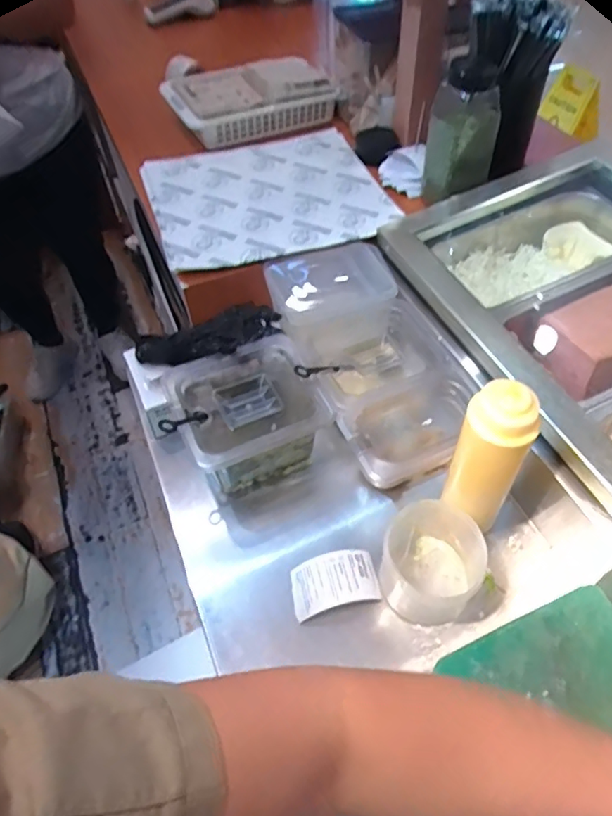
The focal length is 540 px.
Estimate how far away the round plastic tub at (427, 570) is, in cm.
58.5
